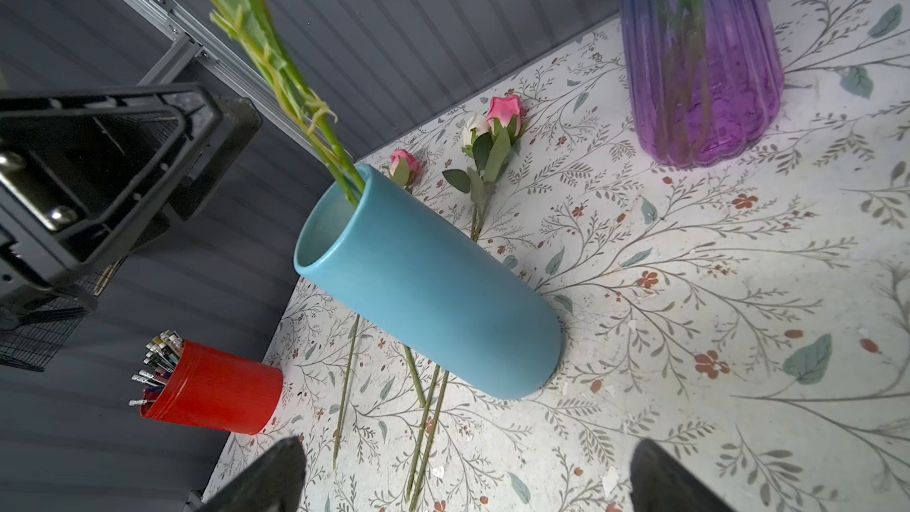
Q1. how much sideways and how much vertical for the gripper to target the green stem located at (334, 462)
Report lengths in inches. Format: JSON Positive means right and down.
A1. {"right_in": -6.2, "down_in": 12.0}

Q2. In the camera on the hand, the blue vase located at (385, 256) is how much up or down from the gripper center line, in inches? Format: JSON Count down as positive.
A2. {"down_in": -0.4}

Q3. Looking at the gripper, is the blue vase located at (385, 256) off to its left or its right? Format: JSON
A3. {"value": "left"}

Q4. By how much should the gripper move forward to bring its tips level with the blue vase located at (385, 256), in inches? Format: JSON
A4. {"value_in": 4.0}

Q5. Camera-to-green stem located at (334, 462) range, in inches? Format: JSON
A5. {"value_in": 16.4}

